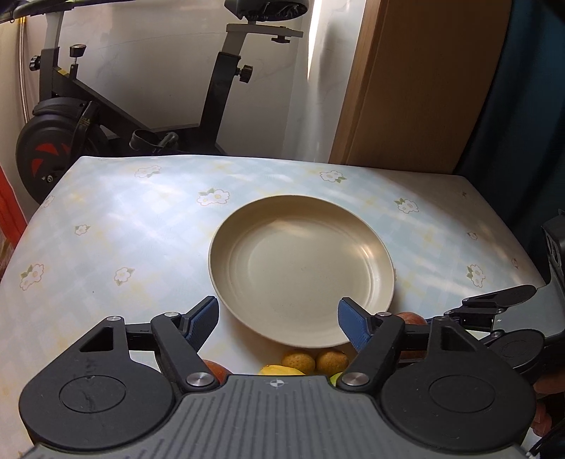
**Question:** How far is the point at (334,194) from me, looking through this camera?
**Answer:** 39.3 cm

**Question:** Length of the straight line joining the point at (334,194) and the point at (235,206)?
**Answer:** 15.2 cm

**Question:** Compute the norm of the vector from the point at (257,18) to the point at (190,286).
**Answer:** 65.0 cm

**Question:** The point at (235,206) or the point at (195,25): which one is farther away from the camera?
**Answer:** the point at (195,25)

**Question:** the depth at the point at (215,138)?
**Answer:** 74.1 cm

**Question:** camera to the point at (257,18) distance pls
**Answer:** 49.3 cm

